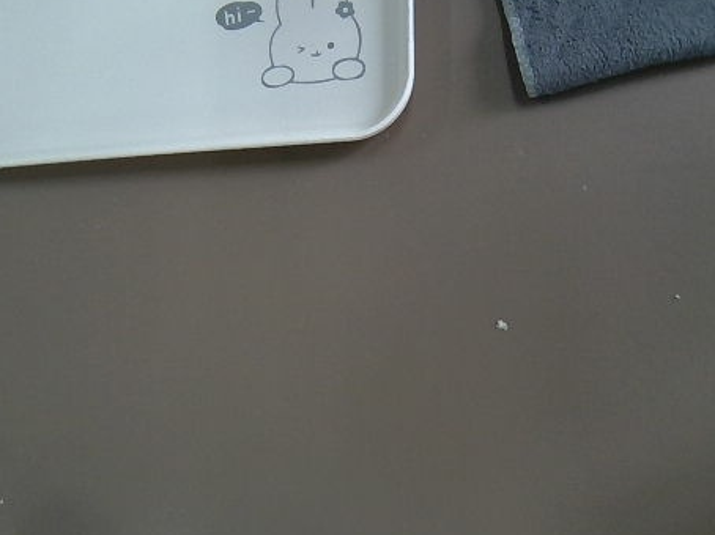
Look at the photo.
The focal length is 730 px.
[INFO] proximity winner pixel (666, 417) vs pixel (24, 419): Pixel (666, 417)
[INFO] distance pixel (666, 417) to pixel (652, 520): 0.048 m
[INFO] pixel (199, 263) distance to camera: 0.416 m
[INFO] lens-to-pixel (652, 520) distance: 0.334 m
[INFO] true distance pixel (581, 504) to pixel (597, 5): 0.242 m
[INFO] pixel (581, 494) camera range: 0.344 m
